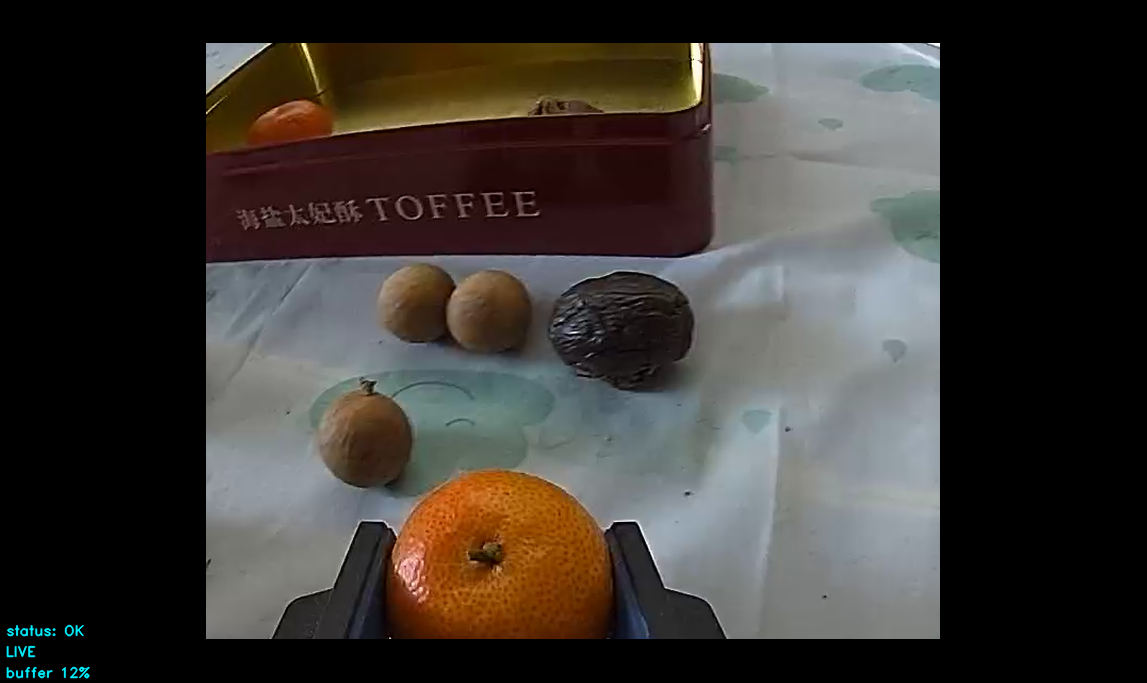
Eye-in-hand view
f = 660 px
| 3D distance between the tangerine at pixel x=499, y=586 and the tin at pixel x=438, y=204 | 15.2 cm |
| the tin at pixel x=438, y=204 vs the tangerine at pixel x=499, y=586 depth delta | 12.2 cm |
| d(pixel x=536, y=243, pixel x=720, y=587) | 13.0 cm |
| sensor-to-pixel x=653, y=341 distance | 16.0 cm |
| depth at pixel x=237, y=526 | 15.5 cm |
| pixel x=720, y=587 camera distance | 13.3 cm |
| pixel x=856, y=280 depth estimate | 19.6 cm |
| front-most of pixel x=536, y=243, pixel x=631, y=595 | Pixel x=631, y=595 |
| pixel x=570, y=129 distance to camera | 18.8 cm |
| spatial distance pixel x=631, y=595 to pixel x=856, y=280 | 14.3 cm |
